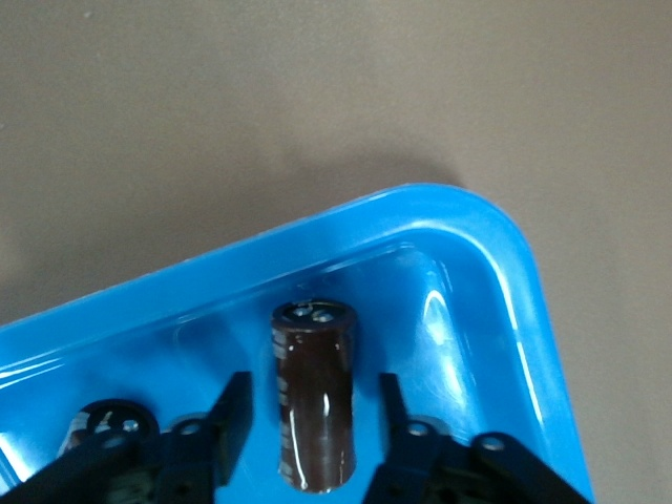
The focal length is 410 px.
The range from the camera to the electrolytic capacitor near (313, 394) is 128 mm.
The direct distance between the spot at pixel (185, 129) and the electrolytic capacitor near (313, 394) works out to 100 mm.
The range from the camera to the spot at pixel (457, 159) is 145 mm.
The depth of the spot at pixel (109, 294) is 120 mm.
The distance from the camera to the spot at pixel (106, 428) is 145 mm.
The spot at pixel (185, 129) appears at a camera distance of 142 mm.
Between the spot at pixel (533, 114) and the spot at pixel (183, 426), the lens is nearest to the spot at pixel (183, 426).
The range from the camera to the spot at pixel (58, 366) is 156 mm.
